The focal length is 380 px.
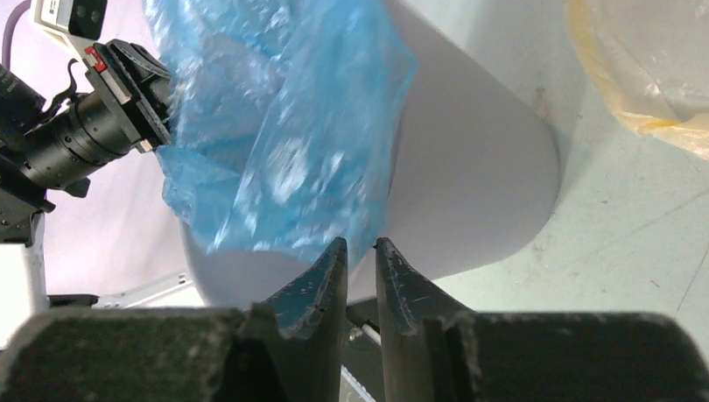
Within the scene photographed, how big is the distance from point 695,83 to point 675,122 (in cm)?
2.9

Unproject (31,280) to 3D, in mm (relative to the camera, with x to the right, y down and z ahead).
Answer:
(-339, 83, 398)

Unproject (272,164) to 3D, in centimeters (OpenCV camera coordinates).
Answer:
(-3.6, -1.6, 16.5)

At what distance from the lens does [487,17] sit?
470 millimetres

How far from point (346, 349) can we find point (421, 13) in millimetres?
502

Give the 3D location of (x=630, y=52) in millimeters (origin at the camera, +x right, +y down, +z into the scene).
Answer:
(218, -118, 290)

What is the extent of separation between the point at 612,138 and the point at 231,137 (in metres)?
0.323

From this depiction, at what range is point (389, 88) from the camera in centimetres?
15.7

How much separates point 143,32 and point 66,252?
0.434m

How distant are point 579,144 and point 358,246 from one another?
0.296 m

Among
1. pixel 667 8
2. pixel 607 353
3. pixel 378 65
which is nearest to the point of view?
pixel 607 353

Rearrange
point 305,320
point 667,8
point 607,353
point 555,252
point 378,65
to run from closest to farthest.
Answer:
point 607,353, point 305,320, point 378,65, point 667,8, point 555,252

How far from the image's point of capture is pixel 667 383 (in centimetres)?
3.0

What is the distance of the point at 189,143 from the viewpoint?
0.597 ft

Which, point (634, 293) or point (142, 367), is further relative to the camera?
point (634, 293)

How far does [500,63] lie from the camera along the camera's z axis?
17.32 inches

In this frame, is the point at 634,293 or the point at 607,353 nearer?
the point at 607,353

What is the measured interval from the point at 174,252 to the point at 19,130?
0.534m

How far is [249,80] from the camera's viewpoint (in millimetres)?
180

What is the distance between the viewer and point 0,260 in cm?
37.0

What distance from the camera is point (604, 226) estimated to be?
316 mm

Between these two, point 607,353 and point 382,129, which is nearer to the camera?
point 607,353

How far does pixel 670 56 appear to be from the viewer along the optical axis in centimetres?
27.3
